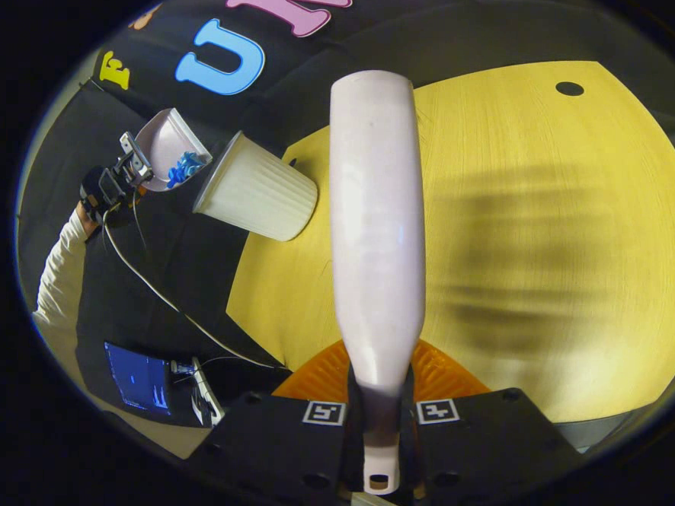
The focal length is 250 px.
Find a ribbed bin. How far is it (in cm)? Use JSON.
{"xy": [258, 189], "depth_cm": 44.2}
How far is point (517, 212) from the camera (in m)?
0.247
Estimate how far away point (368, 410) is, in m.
0.094
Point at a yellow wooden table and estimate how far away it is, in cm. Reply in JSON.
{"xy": [554, 247], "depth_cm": 20.7}
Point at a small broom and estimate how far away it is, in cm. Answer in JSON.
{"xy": [375, 233], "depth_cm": 8.7}
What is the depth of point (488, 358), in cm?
22.0
